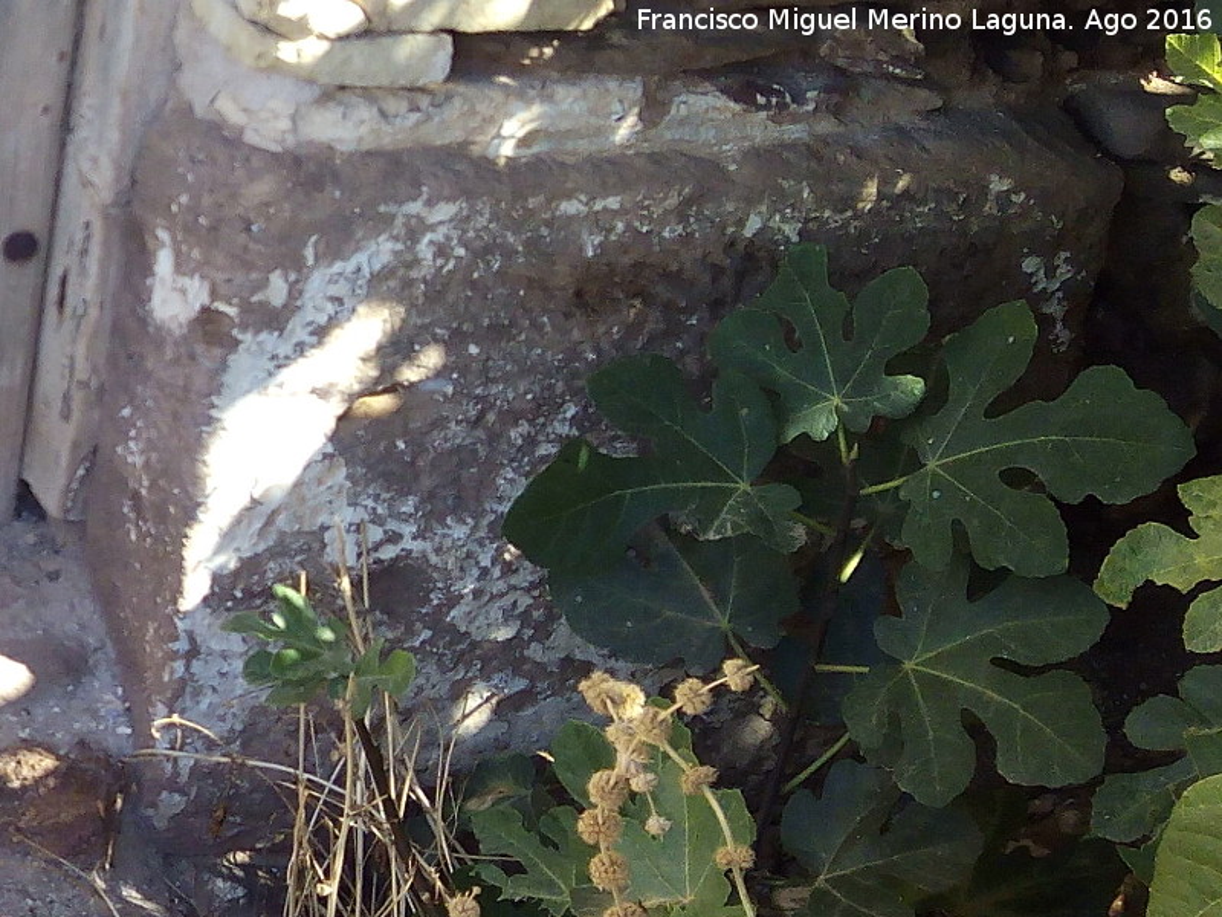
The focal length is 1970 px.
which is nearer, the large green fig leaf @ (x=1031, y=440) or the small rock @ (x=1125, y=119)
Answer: the large green fig leaf
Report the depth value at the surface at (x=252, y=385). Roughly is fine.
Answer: 1.2 m
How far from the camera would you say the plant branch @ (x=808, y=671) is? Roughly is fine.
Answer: 1.3 m
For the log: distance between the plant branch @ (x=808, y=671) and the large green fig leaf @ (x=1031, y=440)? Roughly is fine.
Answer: 0.2 m
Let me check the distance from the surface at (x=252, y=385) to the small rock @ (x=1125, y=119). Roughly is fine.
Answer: 0.7 m
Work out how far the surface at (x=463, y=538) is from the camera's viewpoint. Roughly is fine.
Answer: 1.3 m
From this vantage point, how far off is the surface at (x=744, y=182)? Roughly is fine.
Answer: 1.3 m
